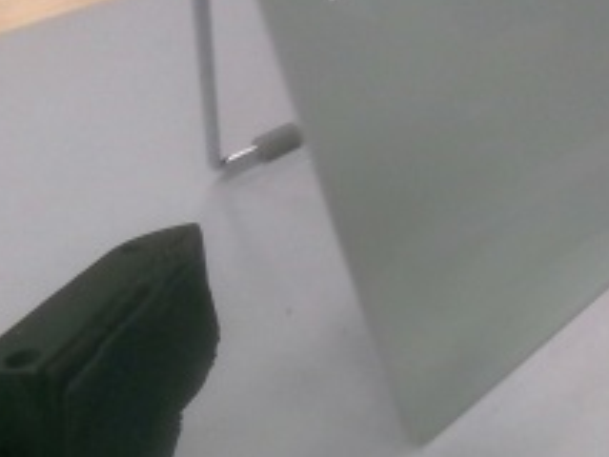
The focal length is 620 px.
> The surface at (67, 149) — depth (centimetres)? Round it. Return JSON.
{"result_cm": 29}
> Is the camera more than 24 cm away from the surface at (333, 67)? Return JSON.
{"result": false}
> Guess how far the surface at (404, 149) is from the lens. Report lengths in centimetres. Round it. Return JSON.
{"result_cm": 14}
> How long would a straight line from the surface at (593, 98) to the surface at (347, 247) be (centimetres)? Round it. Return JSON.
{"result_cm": 9}
